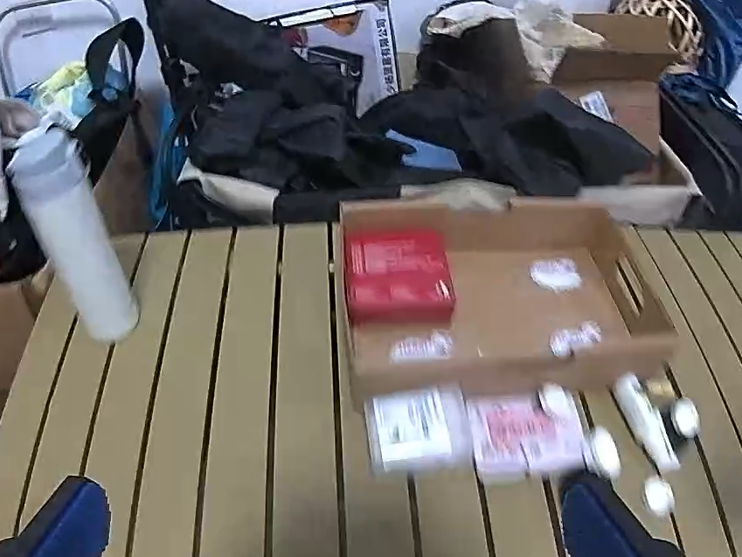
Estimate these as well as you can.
between the red box at (396, 275) and the white box at (415, 426), the smaller one irl is the white box.
Which way the pink-and-white packet at (522, 435) moves to reach the white bottle at (74, 232), left or right in the image: left.
Compared with the shallow cardboard tray at (642, 293), the pink-and-white packet at (522, 435) sits to the left in the photo.
Relative to the shallow cardboard tray at (642, 293), the white box at (415, 426) is on the left in the image.
Measured against the red box at (396, 275), the pink-and-white packet at (522, 435) falls to the right in the image.
